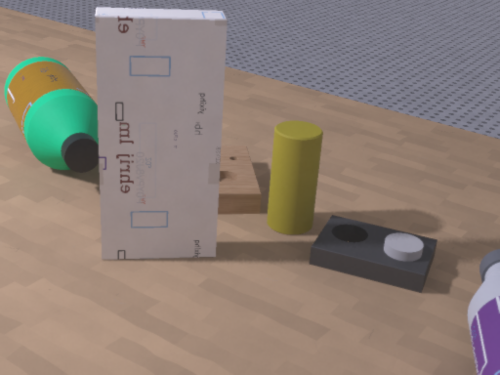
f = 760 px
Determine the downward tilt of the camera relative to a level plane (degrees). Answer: 26 degrees.
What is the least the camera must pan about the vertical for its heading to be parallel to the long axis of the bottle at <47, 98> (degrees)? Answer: 27 degrees.
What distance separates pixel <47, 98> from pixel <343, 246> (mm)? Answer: 280mm.
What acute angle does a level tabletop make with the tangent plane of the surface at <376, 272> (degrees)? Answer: 90 degrees.
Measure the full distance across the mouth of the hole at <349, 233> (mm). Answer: 27mm.
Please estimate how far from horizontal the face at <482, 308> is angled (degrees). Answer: 60 degrees.
